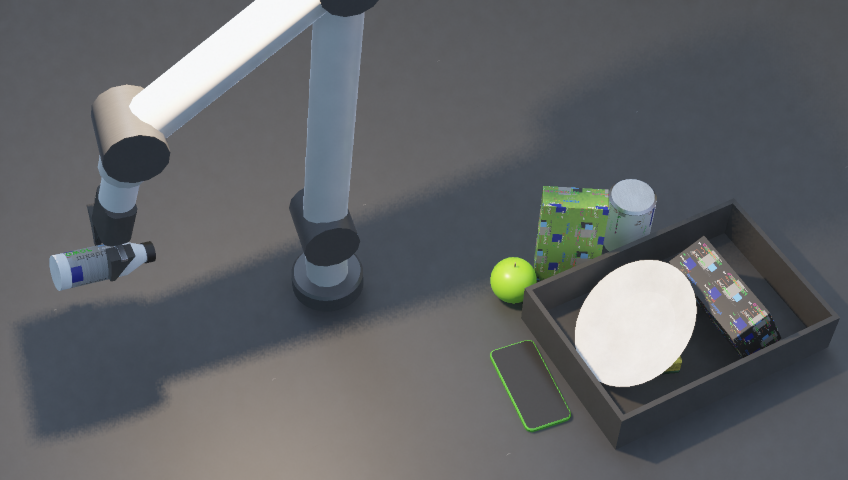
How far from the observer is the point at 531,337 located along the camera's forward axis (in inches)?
83.19

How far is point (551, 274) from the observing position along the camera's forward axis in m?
2.168

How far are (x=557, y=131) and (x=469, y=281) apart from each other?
35.8cm

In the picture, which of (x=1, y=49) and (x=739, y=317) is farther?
(x=1, y=49)

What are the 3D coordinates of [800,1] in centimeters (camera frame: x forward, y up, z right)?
(260.5, 44.1, 69.6)

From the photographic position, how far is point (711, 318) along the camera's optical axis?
209.3 centimetres

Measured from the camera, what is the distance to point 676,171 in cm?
233.1

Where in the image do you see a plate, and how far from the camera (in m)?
(636, 322), 2.075 m

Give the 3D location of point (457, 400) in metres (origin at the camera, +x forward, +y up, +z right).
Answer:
(2.040, -0.232, 0.048)

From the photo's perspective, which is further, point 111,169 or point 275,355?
point 275,355

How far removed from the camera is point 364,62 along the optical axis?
2.484m

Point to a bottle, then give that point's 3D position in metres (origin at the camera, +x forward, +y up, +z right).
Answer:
[93, 264], at (1.941, -0.034, -0.455)

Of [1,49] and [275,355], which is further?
[1,49]

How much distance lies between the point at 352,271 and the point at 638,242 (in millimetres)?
436

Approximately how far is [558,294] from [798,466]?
425mm

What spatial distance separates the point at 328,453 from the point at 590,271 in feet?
1.579

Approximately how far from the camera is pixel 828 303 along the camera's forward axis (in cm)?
216.2

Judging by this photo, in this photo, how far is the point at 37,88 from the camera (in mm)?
2431

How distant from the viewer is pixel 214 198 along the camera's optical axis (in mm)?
2278
